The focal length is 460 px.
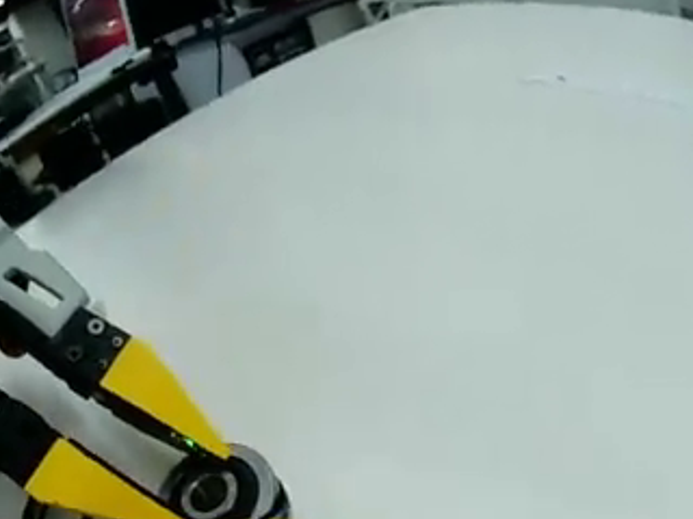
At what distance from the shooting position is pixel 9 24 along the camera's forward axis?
123.99 inches

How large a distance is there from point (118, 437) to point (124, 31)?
59.5 centimetres

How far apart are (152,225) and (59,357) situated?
0.22 m

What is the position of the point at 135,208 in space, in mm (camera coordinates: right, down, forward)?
(-183, -47, 371)

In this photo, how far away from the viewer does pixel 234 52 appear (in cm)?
178.8

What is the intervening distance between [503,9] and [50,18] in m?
4.62

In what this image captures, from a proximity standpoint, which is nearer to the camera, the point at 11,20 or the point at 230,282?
the point at 230,282

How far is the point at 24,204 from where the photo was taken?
2.77 m

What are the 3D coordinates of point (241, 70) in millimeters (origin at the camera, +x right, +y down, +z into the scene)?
(-424, -831, 1836)

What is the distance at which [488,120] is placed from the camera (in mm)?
325

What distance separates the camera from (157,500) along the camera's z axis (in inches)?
4.50

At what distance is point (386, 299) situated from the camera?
0.20m

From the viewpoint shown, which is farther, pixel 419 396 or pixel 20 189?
pixel 20 189

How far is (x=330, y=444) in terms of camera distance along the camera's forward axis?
0.498 feet

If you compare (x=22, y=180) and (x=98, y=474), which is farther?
(x=22, y=180)

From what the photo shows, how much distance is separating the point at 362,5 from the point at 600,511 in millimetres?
2433

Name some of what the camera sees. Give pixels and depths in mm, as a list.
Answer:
- held wheel (211, 489): 123 mm

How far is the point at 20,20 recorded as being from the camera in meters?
3.21
